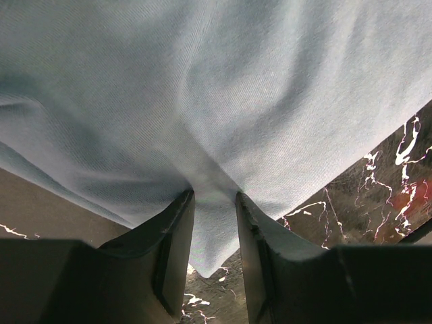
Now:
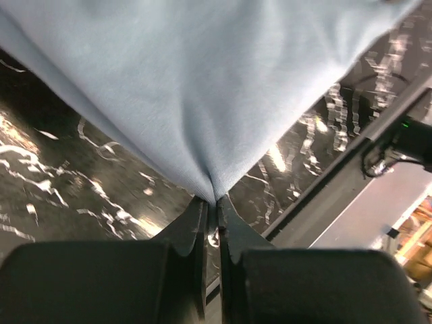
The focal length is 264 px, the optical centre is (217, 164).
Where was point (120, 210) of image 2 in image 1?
[192, 297]
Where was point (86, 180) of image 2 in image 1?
hidden
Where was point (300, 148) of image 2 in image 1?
[394, 216]
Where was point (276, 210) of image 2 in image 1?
hidden
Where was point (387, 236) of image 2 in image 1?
out of view
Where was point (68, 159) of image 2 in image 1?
hidden
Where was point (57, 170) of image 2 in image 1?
hidden
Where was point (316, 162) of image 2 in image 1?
[409, 224]
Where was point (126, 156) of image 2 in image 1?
hidden
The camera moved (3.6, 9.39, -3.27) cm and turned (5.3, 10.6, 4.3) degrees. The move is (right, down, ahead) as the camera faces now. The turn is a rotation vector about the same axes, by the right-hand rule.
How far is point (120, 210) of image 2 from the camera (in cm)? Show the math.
Same point in image 1: (192, 297)
Lens distortion: small
Corrected for the turn = (192, 297) rotated by (-5.3, -10.6, -4.3) degrees = (151, 338)
Disparity in y = 338 − 210 = 128 px
Pixels from centre = 338 − 164 = 174 px
Depth = (focal length × move down − pixels from centre × move ahead) ÷ disparity = (264 × 9.39 − 174 × (-3.27)) ÷ 128 = (2478.96 − (-568.98)) ÷ 128 = 3047.94 ÷ 128 = 23.8 cm
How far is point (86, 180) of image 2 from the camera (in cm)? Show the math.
Same point in image 1: hidden, so can't triangulate
Estimated depth ≈ 20.7 cm
